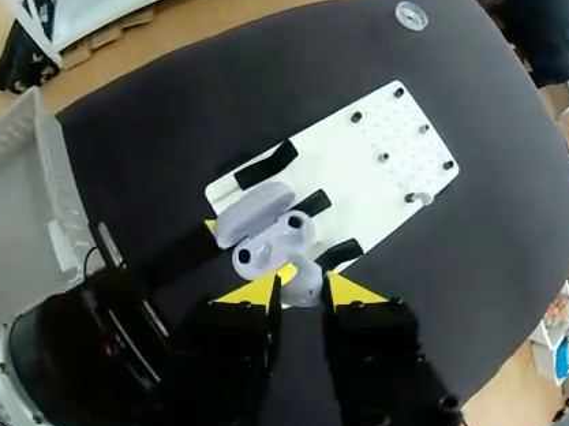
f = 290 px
What is the range offset of the surface at column 212, row 19 behind the surface at column 209, row 43?
80.3 cm
What is the range offset of the surface at column 505, row 45 behind the surface at column 254, row 131?
8.0 cm
What is the range offset of the surface at column 437, row 0 behind the surface at column 314, row 118?
5.9 cm
Measure the surface at column 330, row 179 to the surface at column 209, row 43, straight line.
24.9 cm
I need the actual distance from the surface at column 314, row 118 to the surface at column 254, row 131, not the on-screen one.
7.6 cm
I want to know how far the surface at column 330, row 179 is from the camera.
32.4 cm
What distance is there between the surface at column 505, row 45 and the surface at column 212, row 19?
126.0 cm
